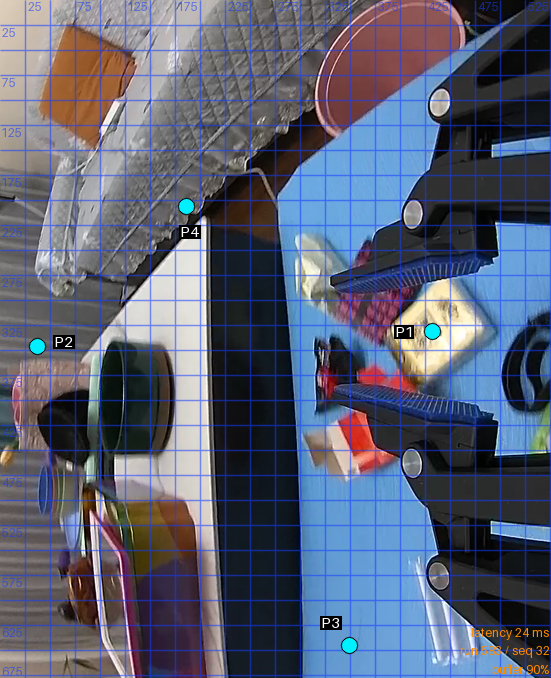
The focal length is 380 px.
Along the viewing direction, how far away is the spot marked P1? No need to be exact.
10 inches
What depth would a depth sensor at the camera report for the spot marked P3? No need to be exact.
11 inches
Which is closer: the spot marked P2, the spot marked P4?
the spot marked P4
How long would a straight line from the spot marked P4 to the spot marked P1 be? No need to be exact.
43 inches
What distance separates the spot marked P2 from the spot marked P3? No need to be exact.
84 inches
